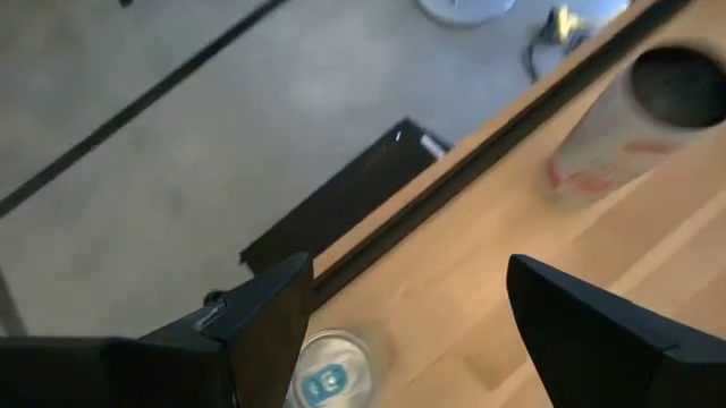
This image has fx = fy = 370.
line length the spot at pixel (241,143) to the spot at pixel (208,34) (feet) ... 1.8
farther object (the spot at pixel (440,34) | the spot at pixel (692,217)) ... spot at pixel (440,34)
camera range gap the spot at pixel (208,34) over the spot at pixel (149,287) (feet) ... 0.9
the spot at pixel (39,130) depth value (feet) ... 5.0
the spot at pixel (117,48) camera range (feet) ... 5.3
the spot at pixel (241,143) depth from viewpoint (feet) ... 4.5
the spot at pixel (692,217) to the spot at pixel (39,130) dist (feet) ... 6.9
